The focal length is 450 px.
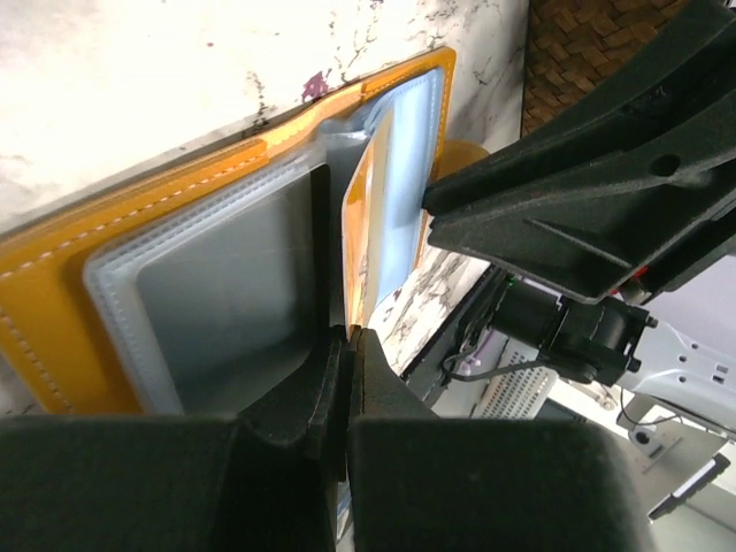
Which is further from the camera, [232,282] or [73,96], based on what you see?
[232,282]

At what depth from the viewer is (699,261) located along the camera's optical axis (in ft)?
0.56

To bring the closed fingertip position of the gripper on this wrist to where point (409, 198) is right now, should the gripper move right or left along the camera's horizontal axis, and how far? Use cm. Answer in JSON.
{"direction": "right", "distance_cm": 2.1}

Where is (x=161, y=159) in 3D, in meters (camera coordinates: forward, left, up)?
(0.084, 0.040, 0.023)

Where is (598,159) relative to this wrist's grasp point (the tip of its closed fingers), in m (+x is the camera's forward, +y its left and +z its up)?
(0.007, -0.086, 0.062)

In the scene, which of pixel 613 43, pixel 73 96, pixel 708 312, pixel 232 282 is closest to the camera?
pixel 73 96

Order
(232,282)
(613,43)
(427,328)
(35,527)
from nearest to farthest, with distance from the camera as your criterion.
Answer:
(35,527)
(232,282)
(613,43)
(427,328)

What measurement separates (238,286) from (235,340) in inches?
0.63

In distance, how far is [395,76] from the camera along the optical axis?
0.451 ft

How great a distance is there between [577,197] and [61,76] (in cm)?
14.7

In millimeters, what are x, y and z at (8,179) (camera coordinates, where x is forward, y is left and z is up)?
(64, 53, 15)

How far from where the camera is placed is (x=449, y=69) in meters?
0.17

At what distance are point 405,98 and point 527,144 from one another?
2.24 inches

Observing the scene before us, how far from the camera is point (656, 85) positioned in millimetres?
156

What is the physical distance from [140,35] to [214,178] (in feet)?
0.09

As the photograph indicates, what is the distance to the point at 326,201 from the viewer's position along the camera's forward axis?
126 mm

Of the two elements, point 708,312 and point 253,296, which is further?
point 708,312

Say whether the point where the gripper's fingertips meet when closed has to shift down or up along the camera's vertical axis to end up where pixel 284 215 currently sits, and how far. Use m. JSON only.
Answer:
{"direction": "up", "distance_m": 0.035}

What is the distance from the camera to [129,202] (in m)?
0.08

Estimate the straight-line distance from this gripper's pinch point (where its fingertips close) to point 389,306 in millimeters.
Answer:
83

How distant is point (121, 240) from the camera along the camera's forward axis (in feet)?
0.25

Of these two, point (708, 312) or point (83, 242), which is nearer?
point (83, 242)

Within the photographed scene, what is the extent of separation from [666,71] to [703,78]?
14 mm

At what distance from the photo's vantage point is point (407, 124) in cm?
14.9

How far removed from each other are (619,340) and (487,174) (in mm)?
319

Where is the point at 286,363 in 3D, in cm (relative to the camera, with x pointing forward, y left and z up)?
(14.2, 2.7, -2.6)

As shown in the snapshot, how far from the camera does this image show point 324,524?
2.74 inches
